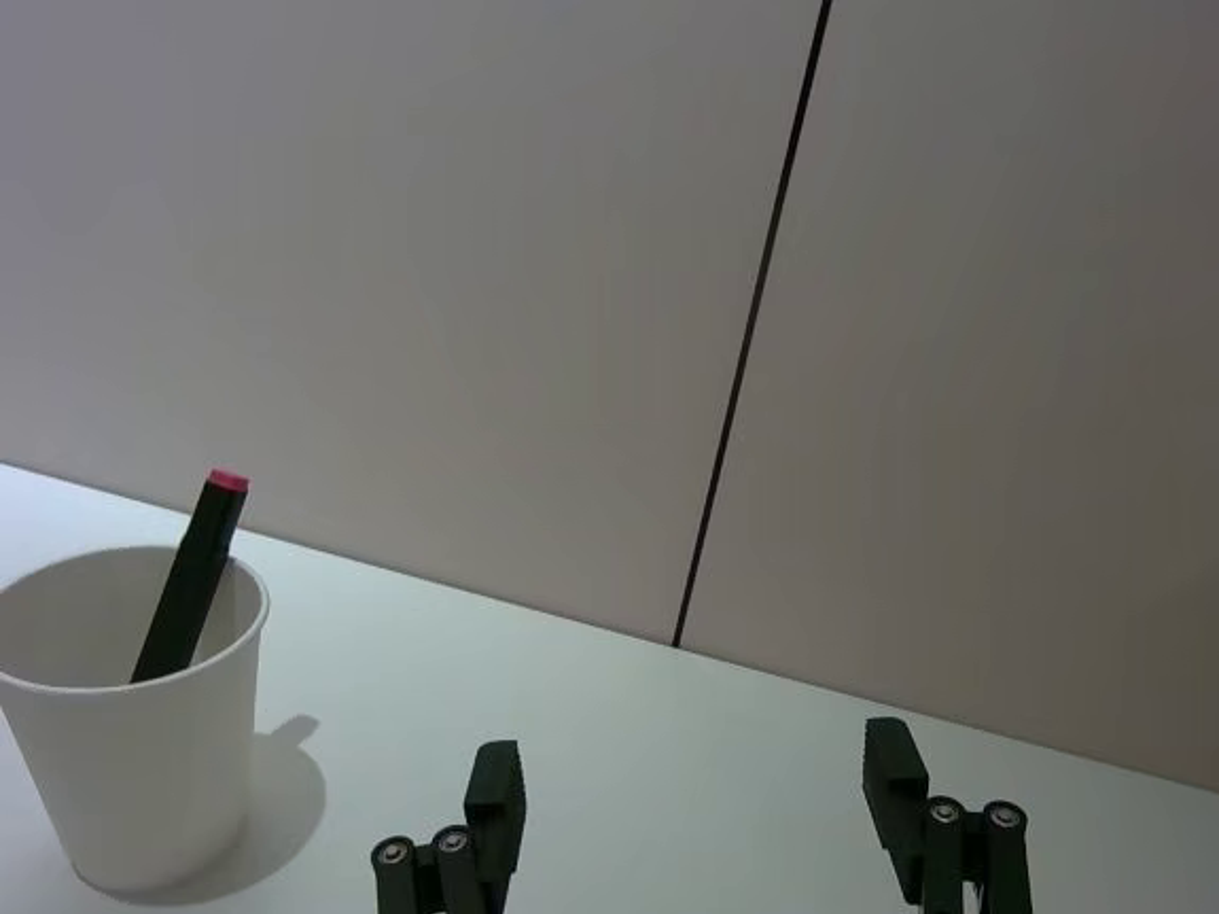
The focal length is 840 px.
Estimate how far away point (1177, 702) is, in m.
0.470
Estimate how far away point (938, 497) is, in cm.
44.2
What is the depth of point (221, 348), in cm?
49.4
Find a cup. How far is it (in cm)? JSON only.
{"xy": [128, 719], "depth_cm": 27.4}
